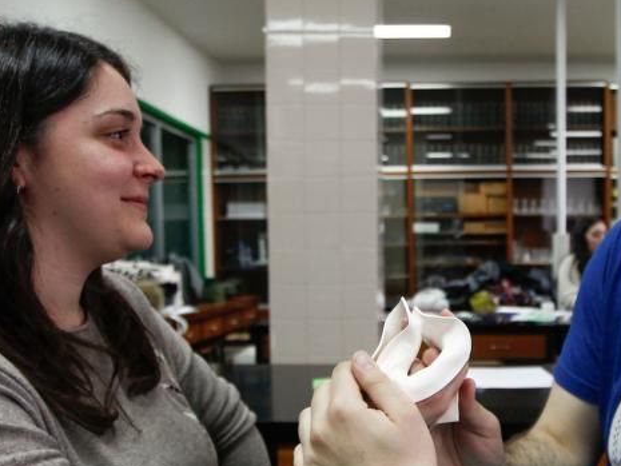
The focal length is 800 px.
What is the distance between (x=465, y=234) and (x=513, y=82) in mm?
1688

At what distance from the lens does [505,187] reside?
8.19m

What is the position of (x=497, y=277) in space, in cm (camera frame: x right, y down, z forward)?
(128, 30, 535)

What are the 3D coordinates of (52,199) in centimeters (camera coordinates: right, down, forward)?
(-35, -4, 120)

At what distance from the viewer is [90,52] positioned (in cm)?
125

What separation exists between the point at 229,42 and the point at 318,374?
20.3 feet

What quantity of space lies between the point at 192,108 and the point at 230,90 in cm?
82

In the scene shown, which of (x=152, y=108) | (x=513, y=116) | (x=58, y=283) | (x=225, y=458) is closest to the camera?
(x=58, y=283)

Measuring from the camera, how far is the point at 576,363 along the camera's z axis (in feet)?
4.11

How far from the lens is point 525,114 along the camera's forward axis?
327 inches

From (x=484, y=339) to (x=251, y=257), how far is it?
5.22 m

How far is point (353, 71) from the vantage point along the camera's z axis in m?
4.27

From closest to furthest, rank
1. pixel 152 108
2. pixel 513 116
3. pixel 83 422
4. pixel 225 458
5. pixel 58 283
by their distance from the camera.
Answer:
pixel 83 422 < pixel 58 283 < pixel 225 458 < pixel 152 108 < pixel 513 116

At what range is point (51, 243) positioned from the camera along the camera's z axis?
122 cm

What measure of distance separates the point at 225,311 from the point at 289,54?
7.78 ft

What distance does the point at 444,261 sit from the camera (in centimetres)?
843

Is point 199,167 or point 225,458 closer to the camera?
point 225,458

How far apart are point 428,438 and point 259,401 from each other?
4.53 ft

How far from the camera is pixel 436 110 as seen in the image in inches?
334

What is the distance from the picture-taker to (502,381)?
2.25 meters

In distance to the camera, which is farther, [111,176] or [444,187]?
[444,187]

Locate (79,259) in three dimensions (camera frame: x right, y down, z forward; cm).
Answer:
(-33, 4, 126)

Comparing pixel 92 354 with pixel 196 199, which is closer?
pixel 92 354
